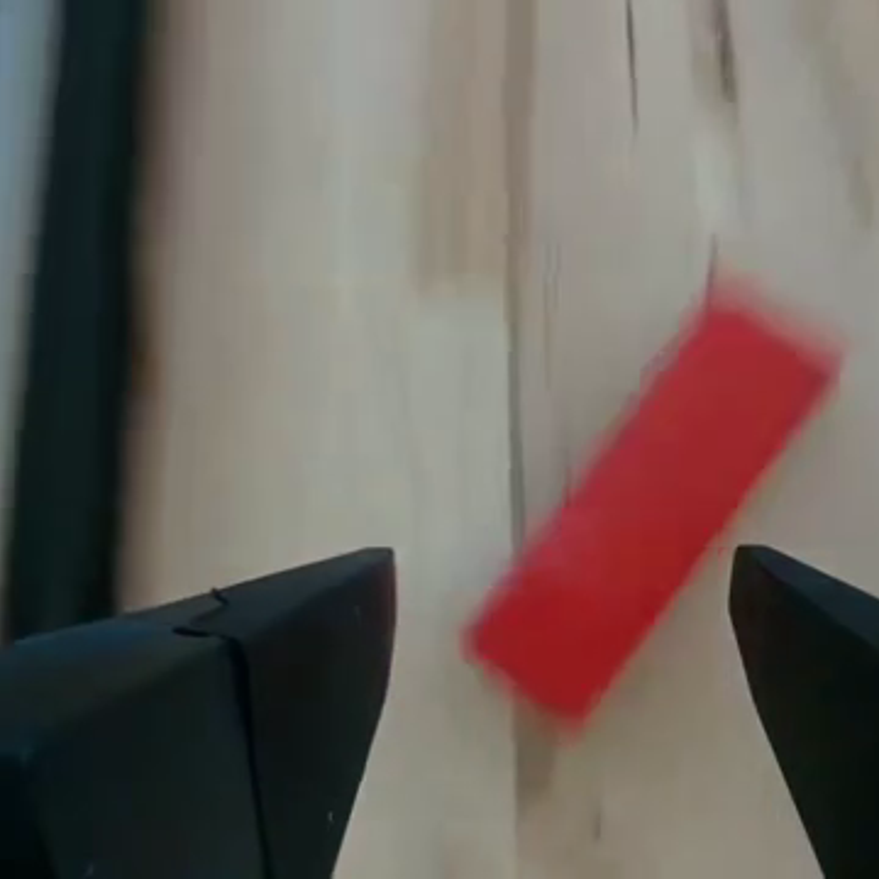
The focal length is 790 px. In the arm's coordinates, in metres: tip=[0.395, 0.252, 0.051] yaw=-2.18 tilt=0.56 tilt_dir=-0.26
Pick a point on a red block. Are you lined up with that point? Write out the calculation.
Red block: at (589, 587)
Going straight down, the gripper lands at: (593, 585)
Gap right in the picture ≈ -0.001 m
Gap up in the picture ≈ -0.001 m
Picture right, in the arm's axes = (cos(yaw), sin(yaw)) = (cos(-2.18), sin(-2.18)) = (-0.572, -0.820)
Picture up, in the arm's axes = (-sin(yaw), cos(yaw)) = (0.820, -0.572)
Move = gap right · picture right + gap up · picture up = -0.001 · (-0.572, -0.820) + (-0.001) · (0.820, -0.572) = (0.000, 0.001) m
Target = tip + move = (0.395, 0.252) + (0.000, 0.001) = (0.395, 0.253) m
Distance to move = √(0.000² + 0.001²) = 0.001 m
Lined up (within 0.02 m)? 0.001 < 0.02, so yes
